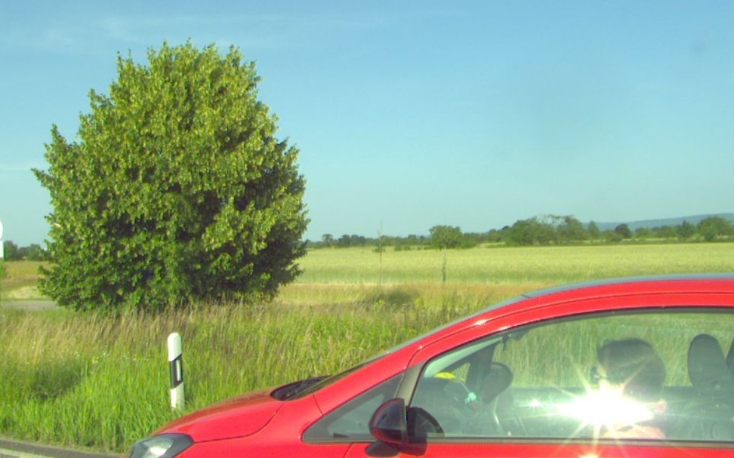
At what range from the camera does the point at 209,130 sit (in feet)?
56.0

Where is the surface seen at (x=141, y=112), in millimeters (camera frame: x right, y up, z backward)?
(-5306, 2662, -16980)

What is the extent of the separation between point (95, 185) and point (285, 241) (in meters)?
4.96

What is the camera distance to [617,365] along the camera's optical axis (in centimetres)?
258

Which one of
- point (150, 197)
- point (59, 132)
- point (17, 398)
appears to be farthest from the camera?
point (59, 132)

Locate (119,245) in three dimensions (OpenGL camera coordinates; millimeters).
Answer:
(-5965, -356, -17164)

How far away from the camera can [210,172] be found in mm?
17036

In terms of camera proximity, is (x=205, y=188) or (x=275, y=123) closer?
(x=205, y=188)

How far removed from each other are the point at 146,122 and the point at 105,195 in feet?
6.34

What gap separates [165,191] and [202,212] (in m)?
1.04

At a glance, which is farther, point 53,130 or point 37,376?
point 53,130

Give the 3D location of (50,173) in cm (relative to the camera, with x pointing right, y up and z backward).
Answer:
(-811, 141, -1802)

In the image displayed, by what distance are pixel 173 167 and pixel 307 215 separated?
401 cm

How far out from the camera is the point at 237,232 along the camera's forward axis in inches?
673

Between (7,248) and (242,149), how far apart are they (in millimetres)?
7507

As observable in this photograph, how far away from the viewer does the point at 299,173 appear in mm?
20395

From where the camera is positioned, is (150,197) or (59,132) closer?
(150,197)

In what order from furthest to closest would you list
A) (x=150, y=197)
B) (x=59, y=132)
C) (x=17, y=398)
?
(x=59, y=132)
(x=150, y=197)
(x=17, y=398)

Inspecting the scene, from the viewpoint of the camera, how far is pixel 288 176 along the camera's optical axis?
19131 mm

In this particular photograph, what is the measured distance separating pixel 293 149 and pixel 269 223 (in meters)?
2.60

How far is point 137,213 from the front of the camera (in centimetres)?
1682

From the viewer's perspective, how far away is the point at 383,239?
32774mm

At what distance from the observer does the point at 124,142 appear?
668 inches
